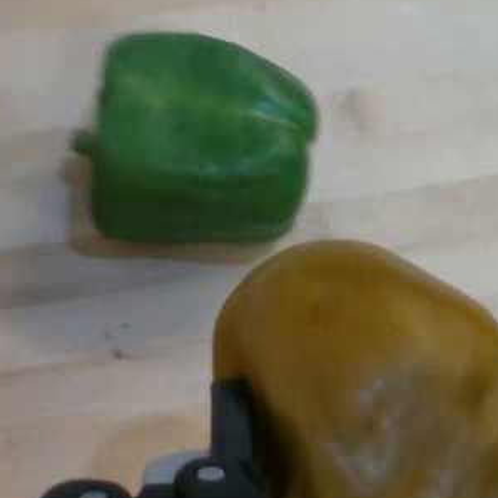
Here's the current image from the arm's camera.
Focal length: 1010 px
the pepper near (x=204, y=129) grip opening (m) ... 0.09
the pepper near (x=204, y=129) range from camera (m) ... 0.34
